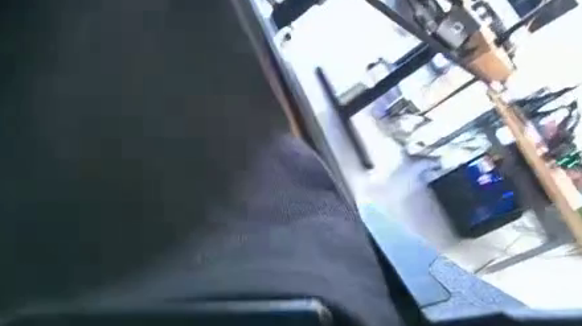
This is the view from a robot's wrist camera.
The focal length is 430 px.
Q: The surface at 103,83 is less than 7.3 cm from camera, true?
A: No.
